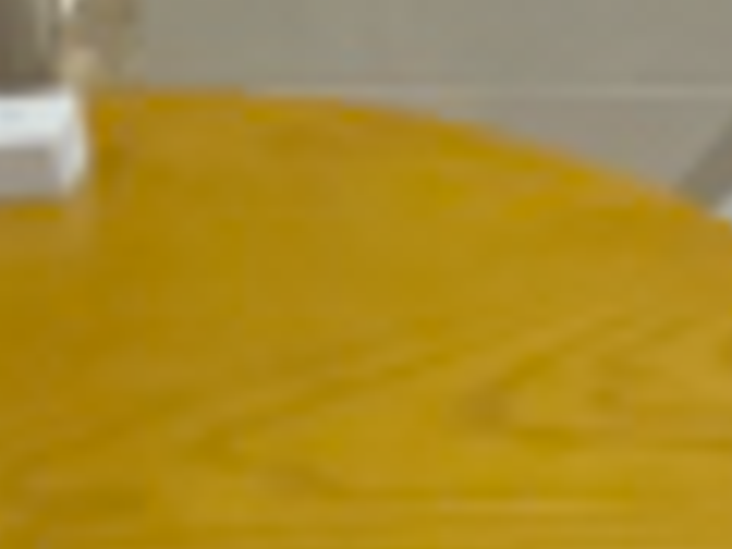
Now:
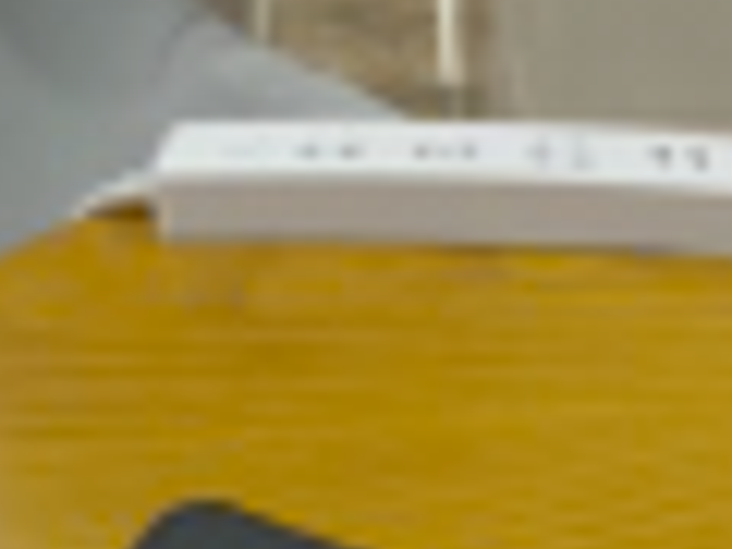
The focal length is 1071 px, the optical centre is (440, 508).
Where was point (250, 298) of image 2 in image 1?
out of view
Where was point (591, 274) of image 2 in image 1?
out of view
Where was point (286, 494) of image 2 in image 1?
out of view
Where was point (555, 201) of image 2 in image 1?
out of view
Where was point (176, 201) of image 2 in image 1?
out of view
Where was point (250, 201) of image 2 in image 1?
out of view
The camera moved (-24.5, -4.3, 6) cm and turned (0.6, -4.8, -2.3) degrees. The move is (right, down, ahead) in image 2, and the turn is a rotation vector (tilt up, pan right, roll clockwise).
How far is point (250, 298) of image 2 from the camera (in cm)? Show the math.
In image 1: out of view, so can't triangulate
Estimated depth ≈ 36.9 cm
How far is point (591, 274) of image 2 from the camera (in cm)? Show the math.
In image 1: out of view, so can't triangulate
Estimated depth ≈ 37.9 cm
